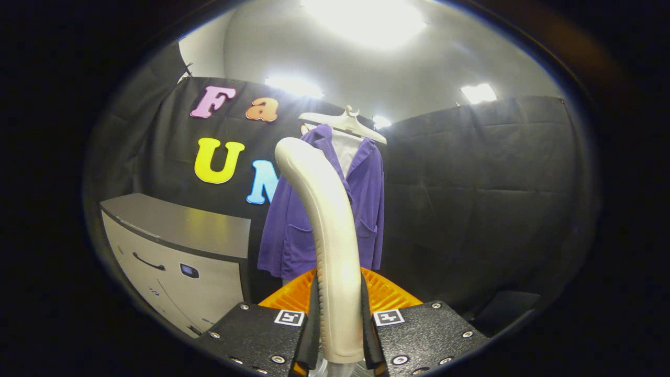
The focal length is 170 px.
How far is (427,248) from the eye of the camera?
0.814 m

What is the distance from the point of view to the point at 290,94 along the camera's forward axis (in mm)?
1107

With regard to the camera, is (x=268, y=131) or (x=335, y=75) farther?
(x=335, y=75)

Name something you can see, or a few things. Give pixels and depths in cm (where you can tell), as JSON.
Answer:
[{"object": "garment steamer", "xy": [327, 220], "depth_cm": 12.0}, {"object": "purple jacket", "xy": [366, 204], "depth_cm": 62.8}, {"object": "white hanger", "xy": [345, 123]}]

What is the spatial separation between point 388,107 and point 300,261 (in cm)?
293.9

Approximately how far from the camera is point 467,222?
654mm

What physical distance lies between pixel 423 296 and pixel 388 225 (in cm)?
58.5

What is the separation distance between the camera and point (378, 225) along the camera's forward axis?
2.187 ft

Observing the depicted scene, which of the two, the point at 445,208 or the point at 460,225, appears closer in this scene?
the point at 460,225

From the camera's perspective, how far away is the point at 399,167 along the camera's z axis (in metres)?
1.146

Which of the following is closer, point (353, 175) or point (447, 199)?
point (353, 175)

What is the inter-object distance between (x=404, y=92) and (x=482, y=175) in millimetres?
2309

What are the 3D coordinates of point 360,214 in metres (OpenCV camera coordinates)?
(0.078, 0.080, 0.607)

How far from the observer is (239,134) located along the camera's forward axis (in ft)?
3.035

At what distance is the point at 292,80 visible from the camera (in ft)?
7.195

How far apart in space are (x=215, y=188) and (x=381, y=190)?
3.075 ft

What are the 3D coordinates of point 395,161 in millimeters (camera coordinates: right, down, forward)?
(414, -289, 1191)

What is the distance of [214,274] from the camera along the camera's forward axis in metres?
0.266
